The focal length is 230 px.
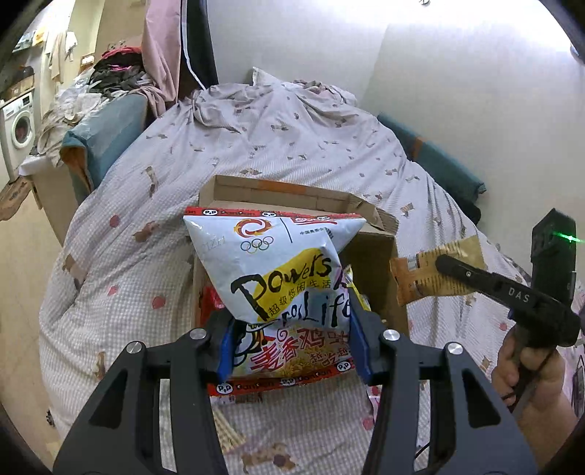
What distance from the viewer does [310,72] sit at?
4.399 feet

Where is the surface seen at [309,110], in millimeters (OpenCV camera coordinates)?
(91, -709, 1145)

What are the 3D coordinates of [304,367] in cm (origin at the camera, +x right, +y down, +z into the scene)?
(0.5, 6.6, 9.8)

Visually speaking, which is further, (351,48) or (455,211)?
(351,48)

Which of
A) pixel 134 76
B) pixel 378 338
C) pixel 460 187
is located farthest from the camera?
pixel 460 187

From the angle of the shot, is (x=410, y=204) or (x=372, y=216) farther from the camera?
(x=410, y=204)

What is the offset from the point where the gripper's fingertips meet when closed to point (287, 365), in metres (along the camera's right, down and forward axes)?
(-0.003, 0.028, -0.036)

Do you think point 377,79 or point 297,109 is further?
point 377,79

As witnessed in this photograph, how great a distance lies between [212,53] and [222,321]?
1403 millimetres

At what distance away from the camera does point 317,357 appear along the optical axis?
100 mm

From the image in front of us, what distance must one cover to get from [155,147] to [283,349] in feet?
2.035

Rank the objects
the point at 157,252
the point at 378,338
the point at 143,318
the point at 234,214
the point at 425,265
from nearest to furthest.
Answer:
the point at 378,338 → the point at 234,214 → the point at 425,265 → the point at 143,318 → the point at 157,252

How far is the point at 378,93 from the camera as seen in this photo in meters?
1.448

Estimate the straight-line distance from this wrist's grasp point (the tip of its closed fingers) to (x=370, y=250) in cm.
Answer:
27.3

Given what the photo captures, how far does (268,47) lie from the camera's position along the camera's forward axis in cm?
112.3

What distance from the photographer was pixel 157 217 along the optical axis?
1.207 feet

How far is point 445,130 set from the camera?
1.029 meters

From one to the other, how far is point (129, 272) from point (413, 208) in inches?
30.23

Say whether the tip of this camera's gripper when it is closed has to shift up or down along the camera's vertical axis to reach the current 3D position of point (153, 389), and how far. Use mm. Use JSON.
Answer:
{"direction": "down", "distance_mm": 23}

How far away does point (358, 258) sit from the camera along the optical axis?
40.3cm

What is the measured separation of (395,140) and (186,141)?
1.058m

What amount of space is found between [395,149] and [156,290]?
1158 mm

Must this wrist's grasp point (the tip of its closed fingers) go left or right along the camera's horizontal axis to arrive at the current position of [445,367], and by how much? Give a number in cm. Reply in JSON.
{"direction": "right", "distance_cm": 5.5}

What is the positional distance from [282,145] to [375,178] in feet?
1.245

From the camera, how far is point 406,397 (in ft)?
0.153

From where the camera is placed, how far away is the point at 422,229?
594mm

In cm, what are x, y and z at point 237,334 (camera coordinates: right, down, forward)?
(-2.4, 4.3, 8.8)
